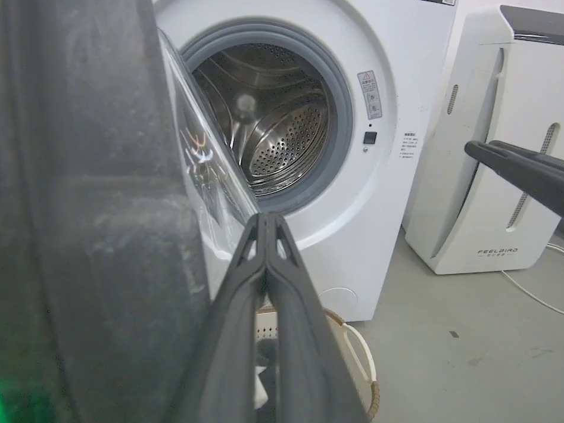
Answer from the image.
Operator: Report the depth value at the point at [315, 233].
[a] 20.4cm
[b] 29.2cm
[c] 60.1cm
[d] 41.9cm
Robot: [c]
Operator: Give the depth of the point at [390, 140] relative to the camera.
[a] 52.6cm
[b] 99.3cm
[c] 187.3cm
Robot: [a]
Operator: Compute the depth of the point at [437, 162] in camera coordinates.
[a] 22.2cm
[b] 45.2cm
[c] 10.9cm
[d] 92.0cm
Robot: [d]
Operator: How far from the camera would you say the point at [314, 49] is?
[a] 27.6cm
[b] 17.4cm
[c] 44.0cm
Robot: [c]
